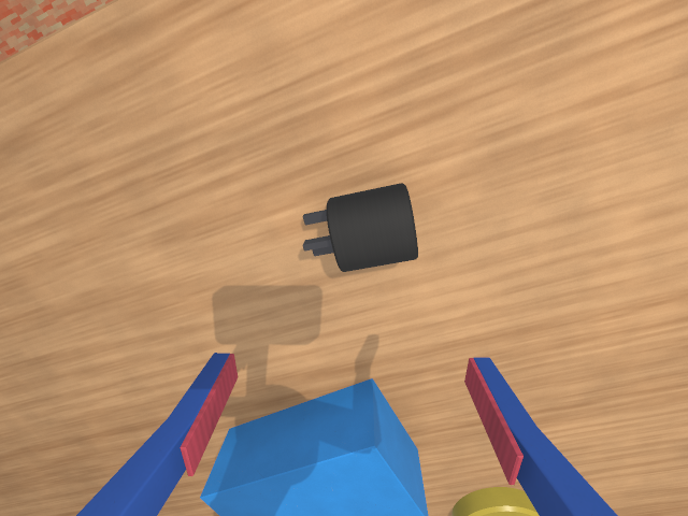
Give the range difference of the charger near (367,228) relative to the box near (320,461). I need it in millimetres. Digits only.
-53
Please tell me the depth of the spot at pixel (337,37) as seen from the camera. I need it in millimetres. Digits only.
172
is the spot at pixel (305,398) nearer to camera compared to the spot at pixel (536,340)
Nope
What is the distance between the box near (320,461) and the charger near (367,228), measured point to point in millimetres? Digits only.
170
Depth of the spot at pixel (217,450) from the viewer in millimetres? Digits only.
322
